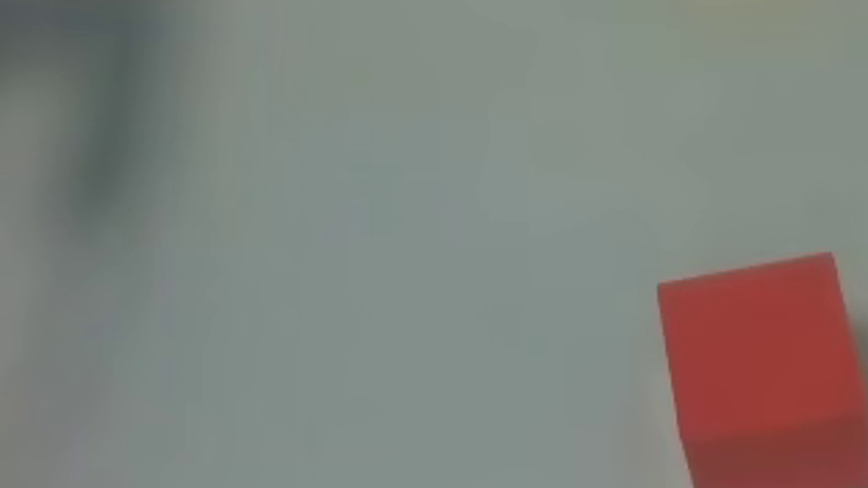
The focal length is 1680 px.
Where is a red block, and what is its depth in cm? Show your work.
Location: (764, 361)
Endpoints: (673, 400), (857, 370)
Span in pixels = sqrt((857 - 673)^2 + (400 - 370)^2) = 186 px
Real span ≈ 4.0 cm
Depth = focal length * real span / span in pixels = 1680 * 4.0 / 186 = 36.1 cm
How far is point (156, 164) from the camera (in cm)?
47.5
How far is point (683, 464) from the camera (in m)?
0.394
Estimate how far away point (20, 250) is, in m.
0.462
